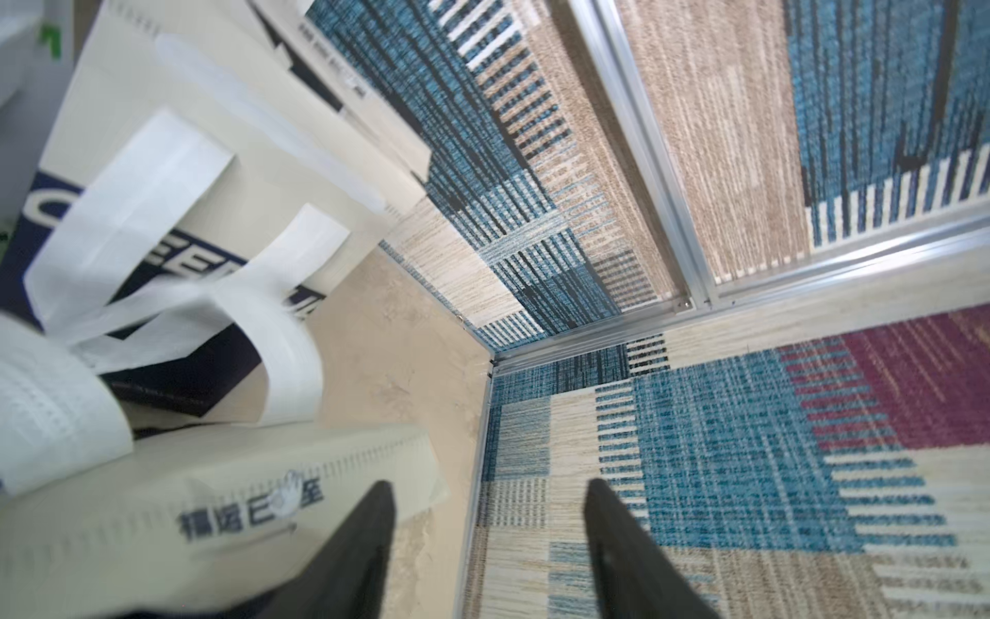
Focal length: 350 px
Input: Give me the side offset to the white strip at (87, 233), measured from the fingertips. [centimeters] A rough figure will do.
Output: left by 15 cm
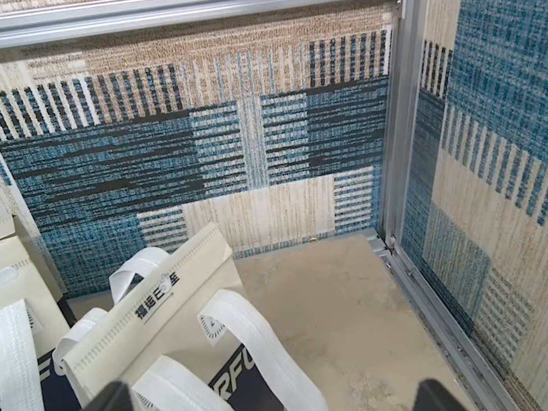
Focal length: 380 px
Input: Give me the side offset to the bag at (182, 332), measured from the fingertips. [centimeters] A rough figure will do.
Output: left by 6 cm
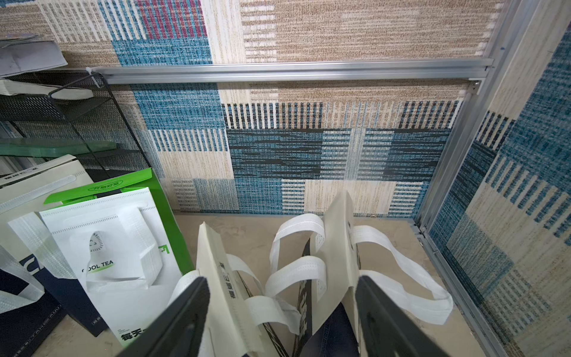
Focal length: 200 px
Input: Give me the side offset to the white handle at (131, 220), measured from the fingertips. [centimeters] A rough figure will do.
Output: left by 22 cm
